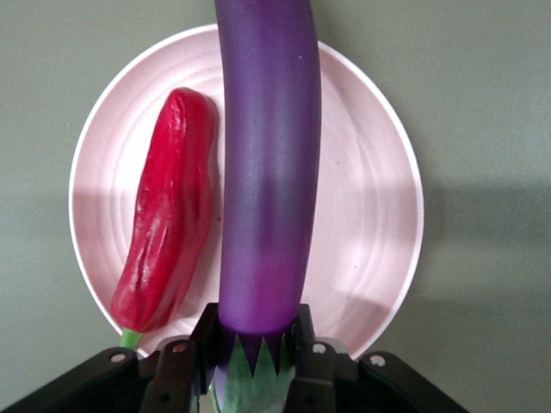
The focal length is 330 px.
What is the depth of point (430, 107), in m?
0.174
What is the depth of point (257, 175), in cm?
11.7
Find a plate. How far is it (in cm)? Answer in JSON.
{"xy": [369, 224], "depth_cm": 17.6}
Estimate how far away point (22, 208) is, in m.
0.239
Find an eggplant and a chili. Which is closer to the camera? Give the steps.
Eggplant: at (266, 172), depth ≈ 11.7 cm
Chili: at (167, 249), depth ≈ 16.5 cm
Compare the depths: 11.7 < 16.5
Closer: eggplant
